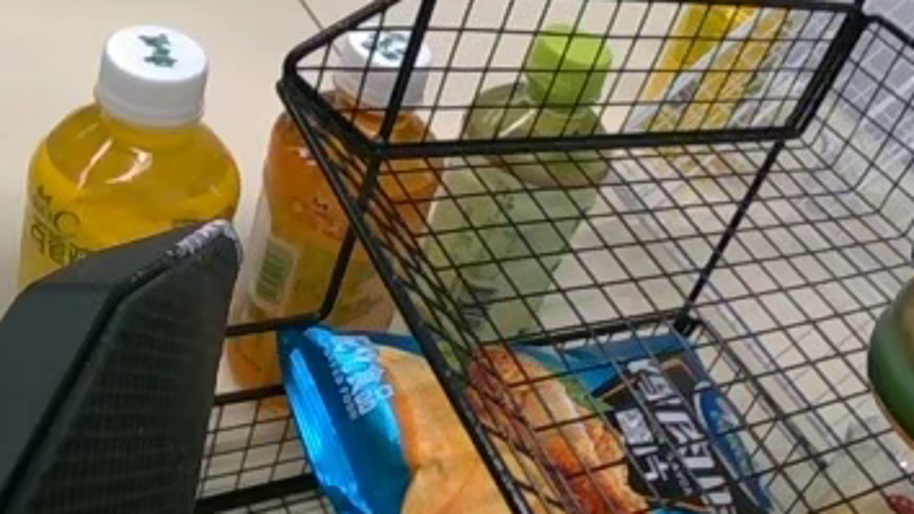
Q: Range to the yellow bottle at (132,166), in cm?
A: about 30.2 centimeters
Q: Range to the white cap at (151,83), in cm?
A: about 29.6 centimeters
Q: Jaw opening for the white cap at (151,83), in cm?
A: about 3.0 centimeters
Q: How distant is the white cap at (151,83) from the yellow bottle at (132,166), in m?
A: about 0.026 meters
